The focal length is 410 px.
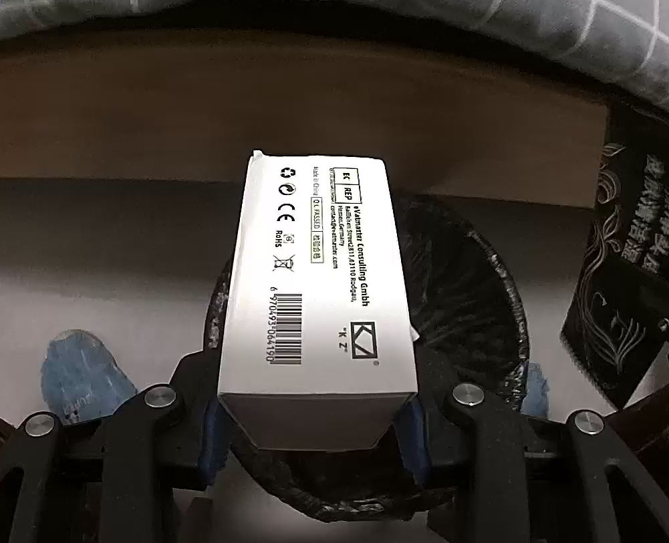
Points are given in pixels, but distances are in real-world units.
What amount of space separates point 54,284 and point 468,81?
594mm

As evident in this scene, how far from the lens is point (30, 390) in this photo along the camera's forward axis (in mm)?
472

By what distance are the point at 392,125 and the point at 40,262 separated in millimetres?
557

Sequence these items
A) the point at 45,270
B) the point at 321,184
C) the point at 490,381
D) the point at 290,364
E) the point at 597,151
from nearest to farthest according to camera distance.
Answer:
the point at 290,364, the point at 321,184, the point at 597,151, the point at 490,381, the point at 45,270

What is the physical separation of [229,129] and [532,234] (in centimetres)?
58.7

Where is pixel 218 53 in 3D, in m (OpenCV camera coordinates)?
(-0.058, -0.108, 0.178)

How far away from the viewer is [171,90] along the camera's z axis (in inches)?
8.00

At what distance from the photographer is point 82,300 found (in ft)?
1.691

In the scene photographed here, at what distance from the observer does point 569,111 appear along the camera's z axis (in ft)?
0.734

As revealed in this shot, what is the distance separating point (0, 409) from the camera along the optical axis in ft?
1.488

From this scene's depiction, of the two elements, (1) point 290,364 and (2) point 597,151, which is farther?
(2) point 597,151

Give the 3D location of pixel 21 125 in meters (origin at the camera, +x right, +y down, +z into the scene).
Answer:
(-0.220, -0.096, 0.213)

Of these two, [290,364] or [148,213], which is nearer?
[290,364]

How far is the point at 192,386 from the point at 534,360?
0.661 m

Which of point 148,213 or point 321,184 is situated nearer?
point 321,184

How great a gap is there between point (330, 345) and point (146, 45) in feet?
0.580

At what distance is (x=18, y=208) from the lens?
516 mm

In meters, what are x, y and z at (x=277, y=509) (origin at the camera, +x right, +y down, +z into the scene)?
(-0.076, 0.347, 0.519)

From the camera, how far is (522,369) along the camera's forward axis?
1.102 feet

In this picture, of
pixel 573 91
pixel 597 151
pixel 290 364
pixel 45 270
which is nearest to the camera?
pixel 290 364

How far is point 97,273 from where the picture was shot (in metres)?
0.527

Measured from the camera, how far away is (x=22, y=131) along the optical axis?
0.726 feet

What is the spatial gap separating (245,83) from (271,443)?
181 millimetres
